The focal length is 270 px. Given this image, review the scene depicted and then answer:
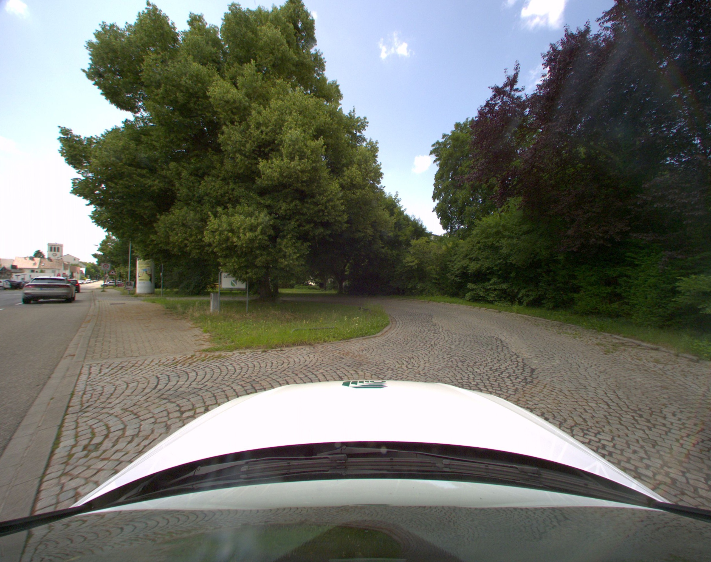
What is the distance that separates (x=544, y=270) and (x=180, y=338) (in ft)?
49.0

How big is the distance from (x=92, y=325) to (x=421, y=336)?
938cm

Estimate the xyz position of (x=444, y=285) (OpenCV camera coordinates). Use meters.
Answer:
(6.41, 0.48, 20.25)

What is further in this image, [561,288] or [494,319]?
[561,288]

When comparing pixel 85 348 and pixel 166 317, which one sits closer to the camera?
pixel 85 348

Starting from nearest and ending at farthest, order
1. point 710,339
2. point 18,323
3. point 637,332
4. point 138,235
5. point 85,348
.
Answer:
point 85,348 < point 710,339 < point 637,332 < point 18,323 < point 138,235

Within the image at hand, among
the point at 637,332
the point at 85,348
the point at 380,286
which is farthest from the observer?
the point at 380,286

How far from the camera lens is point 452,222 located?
3219 cm

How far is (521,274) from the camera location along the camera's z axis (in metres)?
13.8

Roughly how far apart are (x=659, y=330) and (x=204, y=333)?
39.5 ft

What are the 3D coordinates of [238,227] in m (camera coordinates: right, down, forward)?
(-4.16, -1.73, 9.05)

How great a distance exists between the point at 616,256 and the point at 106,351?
14643mm

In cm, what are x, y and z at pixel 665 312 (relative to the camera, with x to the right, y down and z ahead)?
(831, 88, 725)

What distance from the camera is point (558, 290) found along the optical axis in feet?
39.7

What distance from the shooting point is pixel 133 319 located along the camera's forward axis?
9070 mm

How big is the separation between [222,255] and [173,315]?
2.81 meters

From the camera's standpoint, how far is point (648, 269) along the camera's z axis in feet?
25.0

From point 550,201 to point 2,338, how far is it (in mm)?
16772

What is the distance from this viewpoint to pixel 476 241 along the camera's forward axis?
17.0 m

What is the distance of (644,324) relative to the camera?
789 centimetres

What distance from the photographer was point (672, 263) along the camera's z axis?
717cm

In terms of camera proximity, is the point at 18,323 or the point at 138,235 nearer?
the point at 18,323

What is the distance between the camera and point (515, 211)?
13.2 metres
